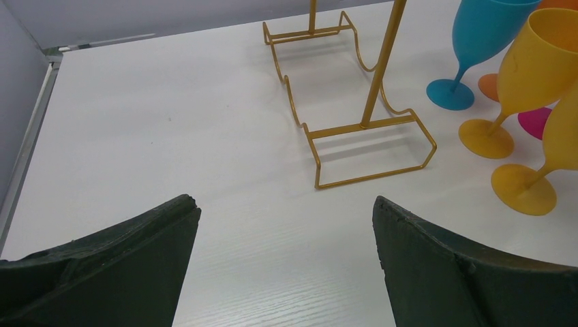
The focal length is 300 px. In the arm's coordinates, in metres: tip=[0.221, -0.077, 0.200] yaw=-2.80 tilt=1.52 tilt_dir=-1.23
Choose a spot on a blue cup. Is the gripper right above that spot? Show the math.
Blue cup: at (490, 20)
Going straight down, the gripper lands at: (292, 293)
Offset right in the picture ≈ 0.232 m
Offset up in the picture ≈ 0.271 m
Picture right, in the arm's axes = (cos(yaw), sin(yaw)) = (cos(-2.80), sin(-2.80)) = (-0.942, -0.335)
Picture up, in the arm's axes = (-sin(yaw), cos(yaw)) = (0.335, -0.942)
Move = offset right × picture right + offset up × picture up = 0.232 × (-0.942, -0.335) + 0.271 × (0.335, -0.942) = (-0.128, -0.333) m
New position = tip + move = (0.221, -0.077) + (-0.128, -0.333) = (0.093, -0.410) m
Distance to move = √((-0.128)² + (-0.333)²) = 0.357 m
Lined up (within 0.02 m)? 0.357 ≥ 0.02, so no
